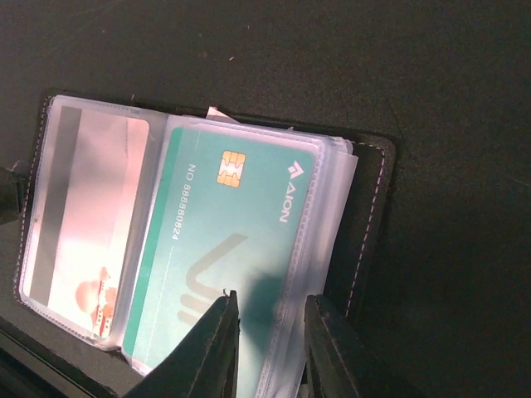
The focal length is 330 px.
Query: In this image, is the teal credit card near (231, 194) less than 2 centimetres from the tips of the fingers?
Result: No.
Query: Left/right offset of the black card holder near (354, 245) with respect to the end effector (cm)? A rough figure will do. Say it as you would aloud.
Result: Right: three centimetres.
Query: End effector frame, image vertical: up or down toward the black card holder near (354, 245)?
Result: Up.
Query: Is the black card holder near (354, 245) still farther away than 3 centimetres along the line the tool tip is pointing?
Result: No.
